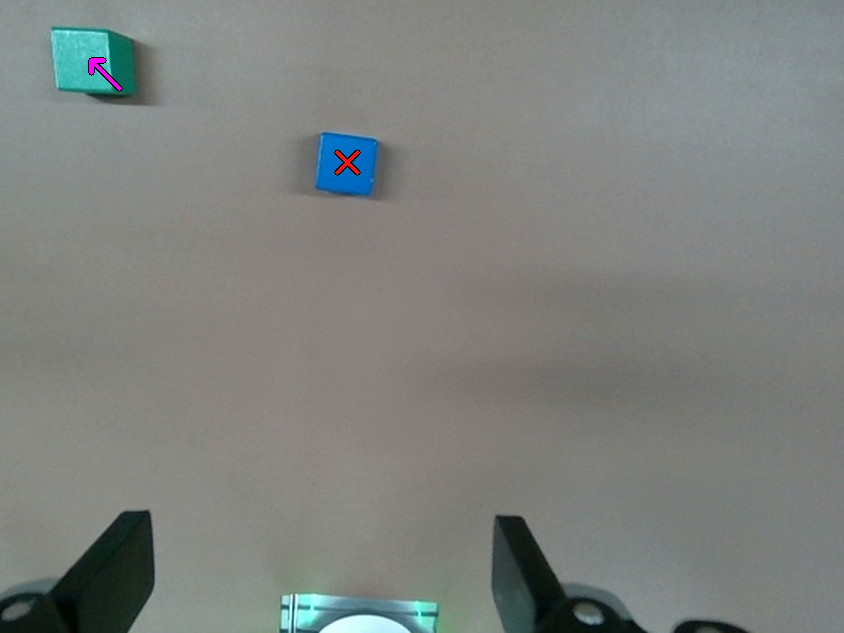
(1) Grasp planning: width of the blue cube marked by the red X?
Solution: 54 millimeters.
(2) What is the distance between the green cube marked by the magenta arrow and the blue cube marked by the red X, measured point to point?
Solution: 227 millimeters.
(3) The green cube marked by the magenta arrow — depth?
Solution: 479 millimeters.
